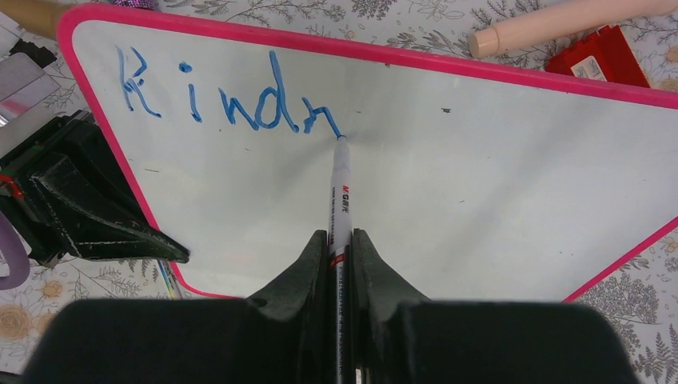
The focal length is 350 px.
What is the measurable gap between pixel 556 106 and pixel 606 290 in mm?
342

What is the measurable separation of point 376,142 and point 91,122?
218 mm

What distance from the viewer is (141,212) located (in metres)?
0.261

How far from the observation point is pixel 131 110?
0.608 feet

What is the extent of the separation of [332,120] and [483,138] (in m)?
0.079

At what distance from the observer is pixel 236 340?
35 millimetres

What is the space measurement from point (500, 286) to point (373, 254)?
0.207 meters

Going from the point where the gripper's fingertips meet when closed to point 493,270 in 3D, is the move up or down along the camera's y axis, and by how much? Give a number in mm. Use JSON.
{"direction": "down", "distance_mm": 39}

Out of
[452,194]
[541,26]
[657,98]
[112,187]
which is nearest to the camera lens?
[657,98]

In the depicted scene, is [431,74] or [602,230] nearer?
[431,74]

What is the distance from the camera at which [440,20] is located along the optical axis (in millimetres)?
366

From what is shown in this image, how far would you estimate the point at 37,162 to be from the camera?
213 mm

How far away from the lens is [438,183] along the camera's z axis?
204 mm

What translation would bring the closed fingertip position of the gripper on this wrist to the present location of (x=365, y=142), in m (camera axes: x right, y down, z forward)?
(0.013, -0.047, 0.037)

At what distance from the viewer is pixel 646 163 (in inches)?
7.08

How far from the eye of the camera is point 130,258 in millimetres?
282

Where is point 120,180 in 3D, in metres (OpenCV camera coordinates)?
(-0.163, -0.012, 0.252)

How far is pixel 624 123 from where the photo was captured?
164 mm

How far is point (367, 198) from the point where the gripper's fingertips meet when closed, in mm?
74

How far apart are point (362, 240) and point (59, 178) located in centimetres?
20.8

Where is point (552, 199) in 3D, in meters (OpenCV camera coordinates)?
(0.125, 0.002, 0.205)

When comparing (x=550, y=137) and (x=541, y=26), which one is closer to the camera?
(x=550, y=137)

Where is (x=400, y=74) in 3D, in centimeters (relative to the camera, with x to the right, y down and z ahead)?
(2.6, -5.5, 15.7)

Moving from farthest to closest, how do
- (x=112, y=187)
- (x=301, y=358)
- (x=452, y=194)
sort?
(x=112, y=187) → (x=452, y=194) → (x=301, y=358)

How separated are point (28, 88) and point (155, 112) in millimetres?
68

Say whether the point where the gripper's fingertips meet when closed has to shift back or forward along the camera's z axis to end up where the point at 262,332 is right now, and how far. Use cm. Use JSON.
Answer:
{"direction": "back", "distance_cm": 10.7}
